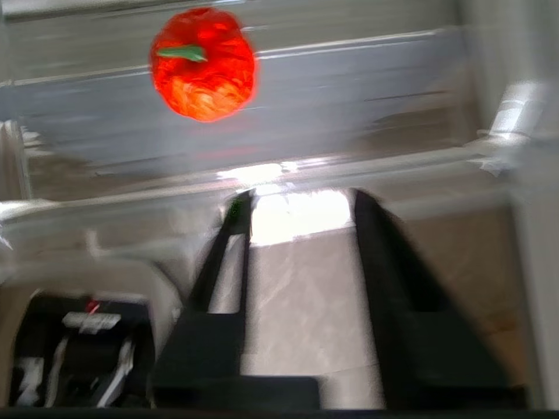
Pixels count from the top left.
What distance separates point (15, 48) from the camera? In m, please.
I'd estimate 0.330 m.
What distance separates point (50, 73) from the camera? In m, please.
I'd estimate 0.332 m.
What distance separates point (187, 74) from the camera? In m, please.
I'd estimate 0.250 m.
